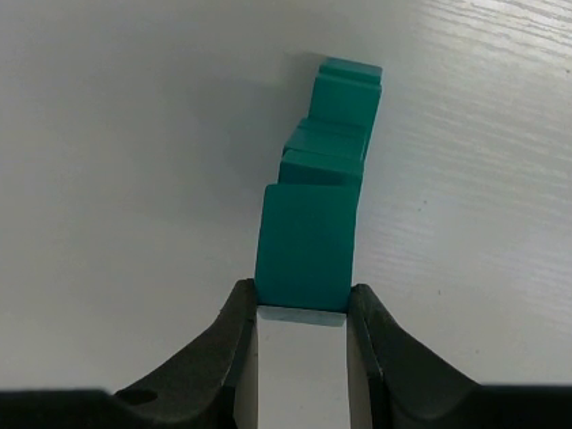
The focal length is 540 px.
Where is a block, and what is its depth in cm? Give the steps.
Pixel: (309, 220)
Edges: (301, 307), (311, 185)
Size in pixels = √((311 - 301)² + (307 - 185)²) = 122 px
Real size ≈ 3.4 cm
Depth = focal length × real size / size in pixels = 540 × 3.4 / 122 = 15.0 cm
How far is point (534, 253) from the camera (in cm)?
25.2
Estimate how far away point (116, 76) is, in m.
0.24
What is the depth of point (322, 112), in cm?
19.5
